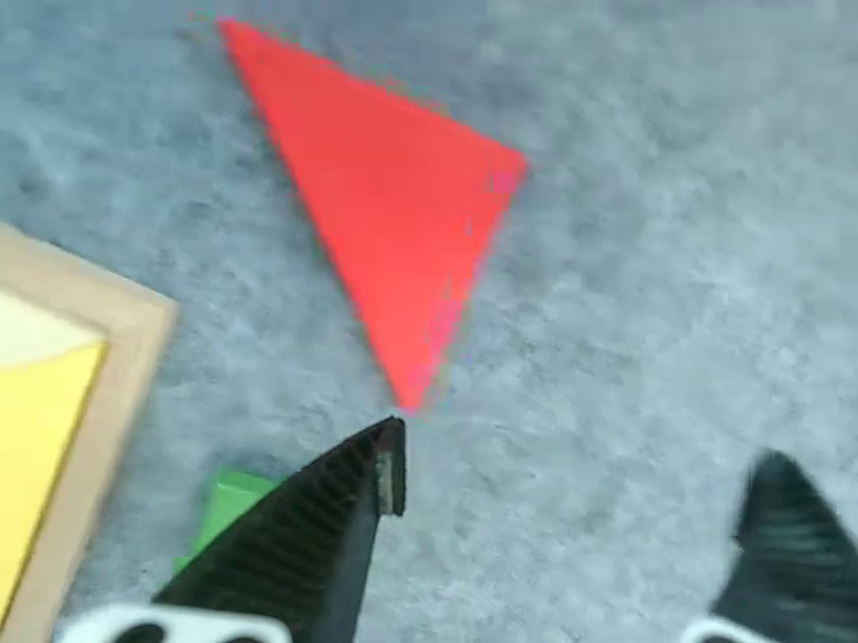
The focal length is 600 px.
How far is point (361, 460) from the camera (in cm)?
10.8
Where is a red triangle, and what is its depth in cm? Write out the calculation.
Location: (382, 188)
Endpoints: (311, 217), (483, 135)
Size in the image = √((483 - 311)² + (217 - 135)²) = 191 px
Physical size ≈ 4.5 cm
Distance from the camera = focal length · physical size / size in the image = 600 · 4.5 / 191 = 14.1 cm
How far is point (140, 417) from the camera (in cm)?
15.7
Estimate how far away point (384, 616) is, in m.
0.179
